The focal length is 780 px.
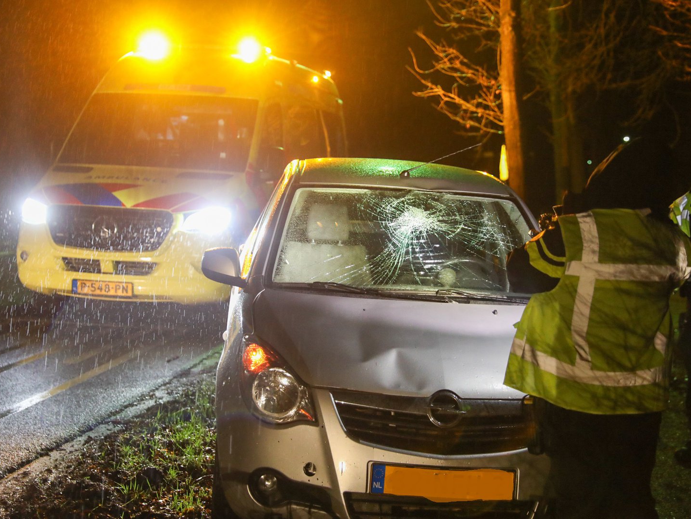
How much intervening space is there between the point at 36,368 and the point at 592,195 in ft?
14.9

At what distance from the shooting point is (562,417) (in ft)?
8.25

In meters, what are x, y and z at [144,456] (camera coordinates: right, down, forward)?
(-1.04, 1.02, 4.06)

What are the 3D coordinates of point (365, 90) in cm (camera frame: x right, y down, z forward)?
(81, -670, 3082)

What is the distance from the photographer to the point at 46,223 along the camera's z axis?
699cm

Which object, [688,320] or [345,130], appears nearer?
[688,320]

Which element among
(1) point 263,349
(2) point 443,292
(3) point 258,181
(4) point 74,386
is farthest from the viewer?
(3) point 258,181

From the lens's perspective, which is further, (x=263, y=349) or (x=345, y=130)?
(x=345, y=130)

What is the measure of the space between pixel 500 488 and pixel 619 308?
80cm

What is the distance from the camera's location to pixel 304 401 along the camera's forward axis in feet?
9.31

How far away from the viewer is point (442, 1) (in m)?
15.1

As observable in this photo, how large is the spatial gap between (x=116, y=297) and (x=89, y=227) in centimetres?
68

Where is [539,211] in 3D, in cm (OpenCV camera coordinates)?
(380, -94, 1523)

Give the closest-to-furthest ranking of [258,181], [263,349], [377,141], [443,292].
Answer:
[263,349] → [443,292] → [258,181] → [377,141]

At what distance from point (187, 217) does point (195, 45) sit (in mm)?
2643

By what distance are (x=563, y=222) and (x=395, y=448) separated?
3.23 ft

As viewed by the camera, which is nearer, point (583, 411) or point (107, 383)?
point (583, 411)

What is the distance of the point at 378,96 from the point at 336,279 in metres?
28.2

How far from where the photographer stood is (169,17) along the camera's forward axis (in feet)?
83.8

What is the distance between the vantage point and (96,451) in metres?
4.12

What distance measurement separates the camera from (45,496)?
3.55 metres

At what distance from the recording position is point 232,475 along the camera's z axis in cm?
284

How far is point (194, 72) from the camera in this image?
8295 mm
